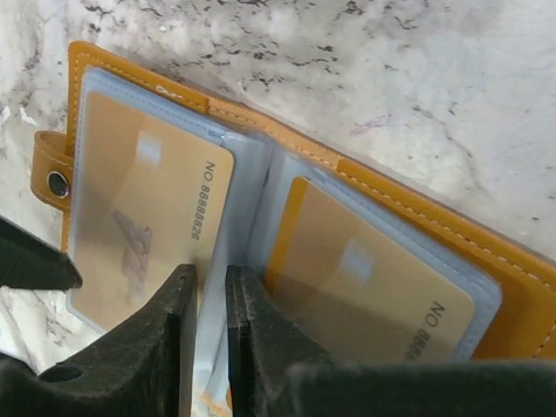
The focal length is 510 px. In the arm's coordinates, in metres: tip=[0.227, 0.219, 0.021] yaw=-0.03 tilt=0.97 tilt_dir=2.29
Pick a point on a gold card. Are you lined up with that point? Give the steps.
Gold card: at (151, 173)
Where the gripper would land if it went straight down: (240, 265)
Offset right in the picture ≈ -0.018 m
Offset up in the picture ≈ 0.028 m
Picture right, in the arm's axes = (cos(yaw), sin(yaw)) = (cos(-0.03), sin(-0.03)) = (1.000, -0.030)
Picture up, in the arm's axes = (-sin(yaw), cos(yaw)) = (0.030, 1.000)
Move = offset right × picture right + offset up × picture up = -0.018 × (1.000, -0.030) + 0.028 × (0.030, 1.000) = (-0.017, 0.029) m
Target = tip + move = (0.227, 0.219) + (-0.017, 0.029) = (0.210, 0.248) m
Distance to move = √((-0.017)² + 0.029²) = 0.034 m
Lined up (within 0.02 m)? 0.034 ≥ 0.02, so no
